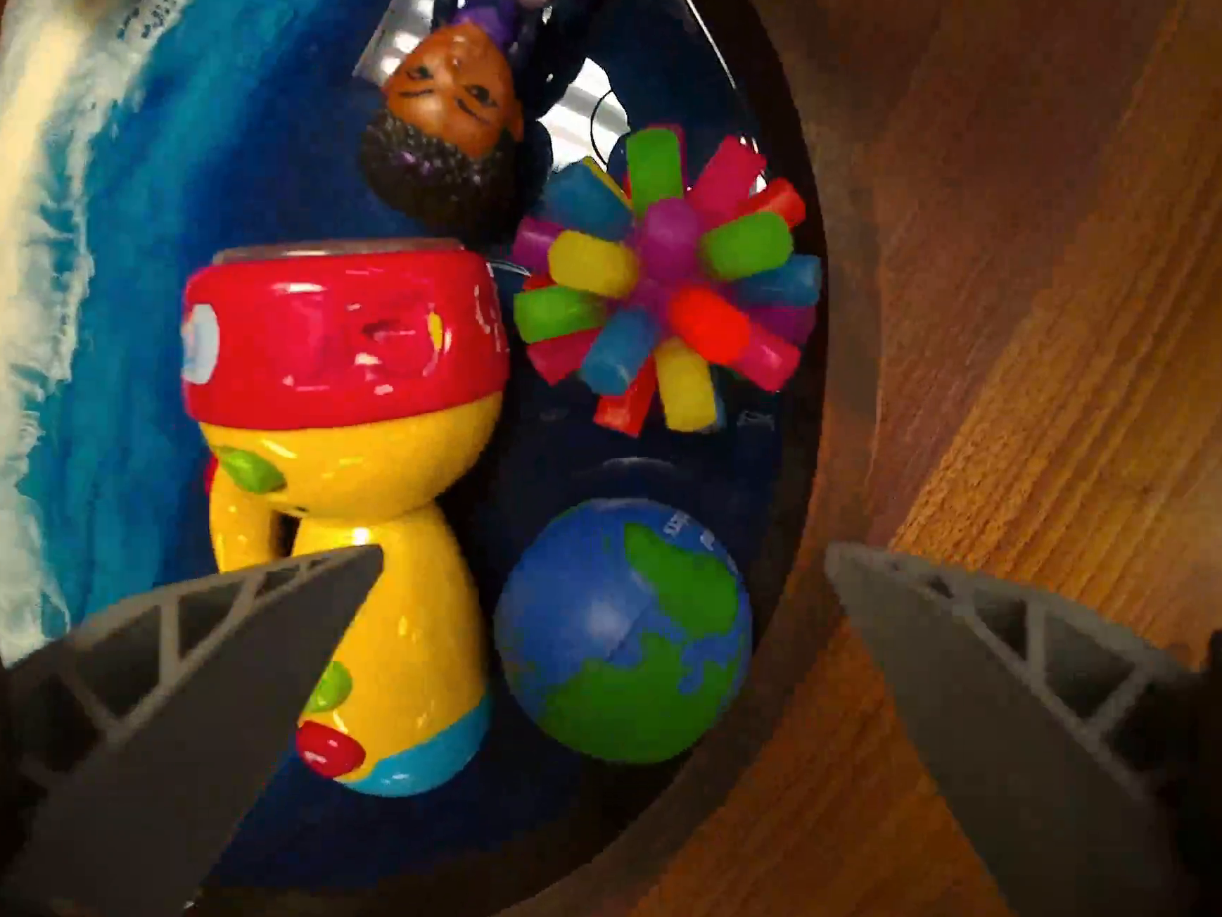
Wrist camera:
The globe ball is approximately 58 millimeters in width.
